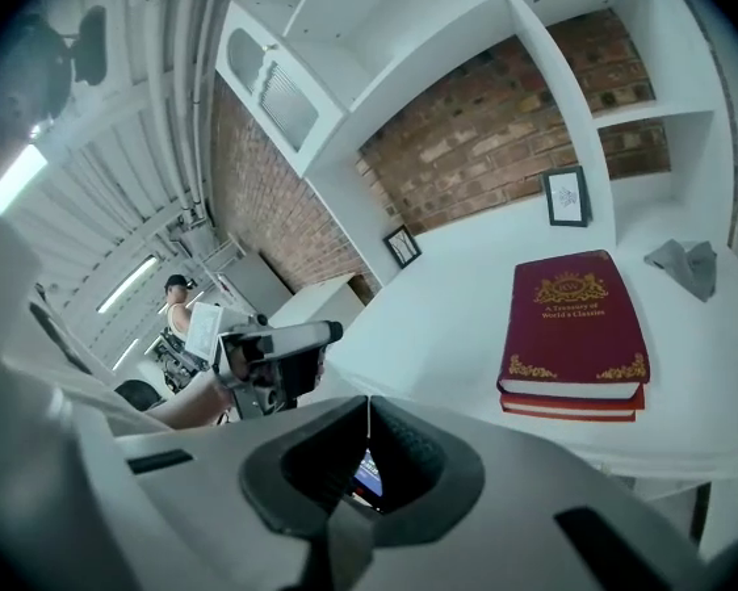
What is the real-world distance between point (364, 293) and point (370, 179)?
86.1cm

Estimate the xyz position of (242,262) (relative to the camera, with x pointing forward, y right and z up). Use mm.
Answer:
(2266, -1605, 430)

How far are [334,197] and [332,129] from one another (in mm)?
270

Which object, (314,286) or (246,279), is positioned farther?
(246,279)

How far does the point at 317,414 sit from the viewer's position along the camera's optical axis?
7.9cm

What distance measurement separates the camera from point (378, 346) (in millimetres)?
513

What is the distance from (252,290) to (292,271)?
2.080 ft

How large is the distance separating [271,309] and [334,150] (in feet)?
7.487

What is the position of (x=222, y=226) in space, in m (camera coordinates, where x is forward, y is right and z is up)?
(2.826, -2.462, 1.171)

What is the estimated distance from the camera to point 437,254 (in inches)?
29.45

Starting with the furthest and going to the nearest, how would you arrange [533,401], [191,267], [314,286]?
1. [191,267]
2. [314,286]
3. [533,401]

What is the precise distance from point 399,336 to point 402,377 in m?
0.126

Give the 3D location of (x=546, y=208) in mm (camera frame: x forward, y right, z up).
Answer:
(427, 506, 253)

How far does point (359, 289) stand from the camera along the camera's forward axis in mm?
1523

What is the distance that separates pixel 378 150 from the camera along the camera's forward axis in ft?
2.318

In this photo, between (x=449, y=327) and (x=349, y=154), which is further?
(x=349, y=154)

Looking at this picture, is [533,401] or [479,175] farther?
[479,175]

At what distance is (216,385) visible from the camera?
20.4cm

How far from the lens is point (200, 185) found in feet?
5.695

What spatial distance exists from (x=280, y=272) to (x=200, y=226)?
1.887 metres

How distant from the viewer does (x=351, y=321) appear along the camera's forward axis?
1.365 m

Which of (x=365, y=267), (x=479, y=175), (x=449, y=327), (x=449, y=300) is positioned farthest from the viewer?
(x=365, y=267)

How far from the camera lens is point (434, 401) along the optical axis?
0.977ft
